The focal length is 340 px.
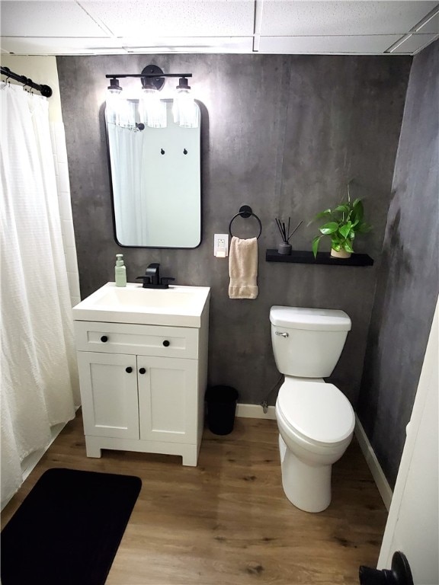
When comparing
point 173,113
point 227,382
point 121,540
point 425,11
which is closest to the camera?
point 425,11

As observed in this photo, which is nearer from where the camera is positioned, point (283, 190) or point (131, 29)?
point (131, 29)

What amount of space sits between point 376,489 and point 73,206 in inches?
92.1

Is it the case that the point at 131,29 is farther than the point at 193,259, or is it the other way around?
the point at 193,259

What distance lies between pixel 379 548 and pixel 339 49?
7.58ft

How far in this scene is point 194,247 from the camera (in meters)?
2.06

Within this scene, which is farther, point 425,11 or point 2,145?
point 2,145

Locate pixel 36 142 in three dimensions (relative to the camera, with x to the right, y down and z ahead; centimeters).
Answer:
(-95, -78, 177)

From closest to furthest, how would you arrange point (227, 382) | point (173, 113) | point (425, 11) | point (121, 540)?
point (425, 11), point (121, 540), point (173, 113), point (227, 382)

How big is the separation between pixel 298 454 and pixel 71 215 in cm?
183

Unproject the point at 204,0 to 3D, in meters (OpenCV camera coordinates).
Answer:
(-0.05, -1.02, 1.20)

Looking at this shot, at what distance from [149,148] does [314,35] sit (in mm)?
976

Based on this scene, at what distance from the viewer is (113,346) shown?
176cm

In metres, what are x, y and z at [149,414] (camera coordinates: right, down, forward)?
(-0.38, 0.67, 1.86)

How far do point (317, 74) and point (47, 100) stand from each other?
1.45 metres

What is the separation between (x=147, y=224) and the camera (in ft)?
6.77

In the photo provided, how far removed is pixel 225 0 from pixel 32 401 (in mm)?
2003

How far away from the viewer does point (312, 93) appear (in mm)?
1768

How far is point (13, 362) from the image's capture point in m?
1.69

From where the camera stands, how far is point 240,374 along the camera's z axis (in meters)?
2.28

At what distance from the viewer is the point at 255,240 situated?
1.96m

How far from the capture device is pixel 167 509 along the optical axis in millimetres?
1690

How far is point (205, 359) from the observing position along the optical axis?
2.12 meters
